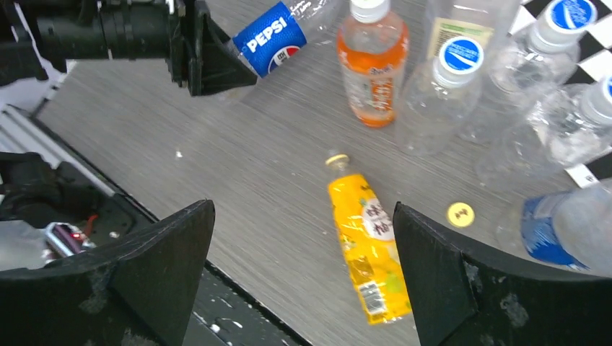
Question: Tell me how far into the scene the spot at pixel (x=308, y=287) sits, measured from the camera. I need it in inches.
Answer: 16.3 in.

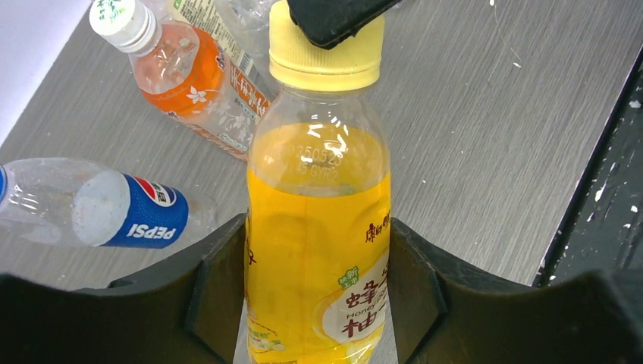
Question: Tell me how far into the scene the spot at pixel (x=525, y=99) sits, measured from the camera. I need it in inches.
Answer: 13.2 in.

